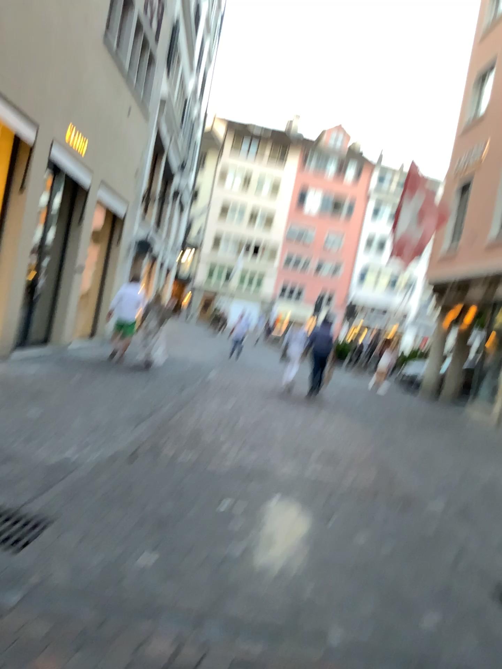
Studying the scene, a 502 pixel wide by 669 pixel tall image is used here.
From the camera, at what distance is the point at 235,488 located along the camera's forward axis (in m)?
3.44

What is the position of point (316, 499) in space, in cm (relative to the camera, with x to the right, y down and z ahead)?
(40, 104, 337)

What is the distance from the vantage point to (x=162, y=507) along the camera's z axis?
10.2 ft

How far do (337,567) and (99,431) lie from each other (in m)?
2.26

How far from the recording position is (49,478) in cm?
346

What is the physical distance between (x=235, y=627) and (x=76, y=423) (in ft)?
8.08

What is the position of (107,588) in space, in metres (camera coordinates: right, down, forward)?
(-0.58, 1.06, 2.26)

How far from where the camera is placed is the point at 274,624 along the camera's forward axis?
89.4 inches

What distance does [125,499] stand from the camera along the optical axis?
319 cm

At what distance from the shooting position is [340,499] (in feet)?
11.1

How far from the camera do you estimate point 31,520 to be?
2.90m

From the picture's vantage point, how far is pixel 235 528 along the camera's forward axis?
295 centimetres

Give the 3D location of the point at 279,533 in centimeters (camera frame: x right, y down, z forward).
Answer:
(16, 109, 295)

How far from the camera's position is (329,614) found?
2307mm
